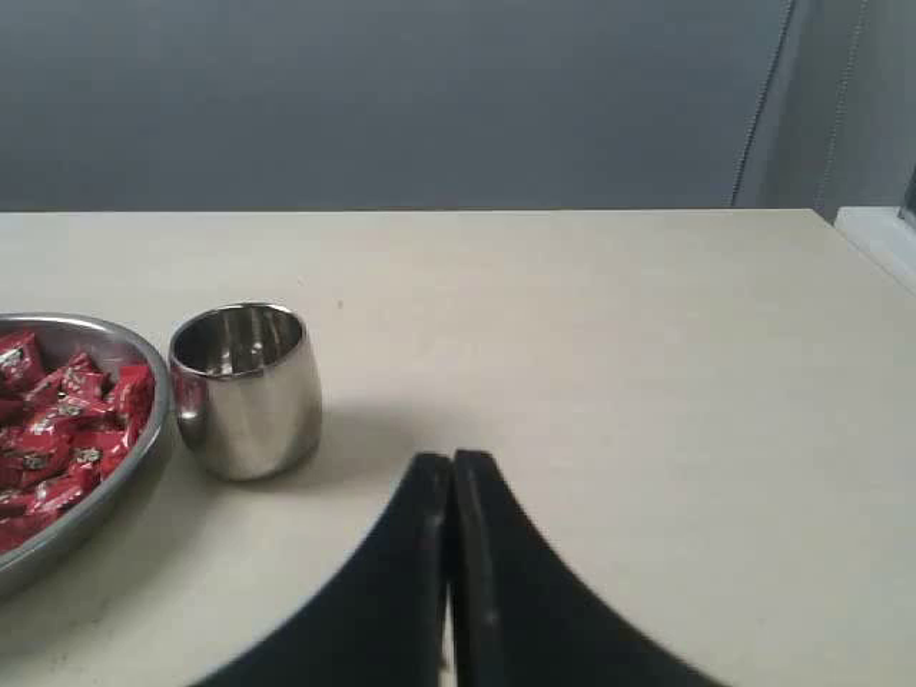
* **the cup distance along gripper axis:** 0.20m
